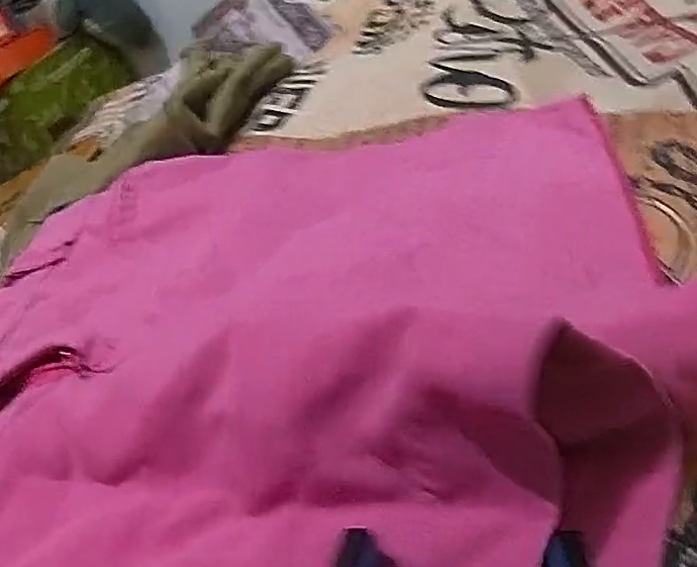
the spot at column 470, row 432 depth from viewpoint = 11.2 centimetres.
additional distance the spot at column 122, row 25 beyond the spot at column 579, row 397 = 153.7 centimetres.
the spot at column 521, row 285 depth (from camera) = 18.6 centimetres.
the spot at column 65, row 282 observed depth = 28.0 centimetres.
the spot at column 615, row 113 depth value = 28.8 centimetres.
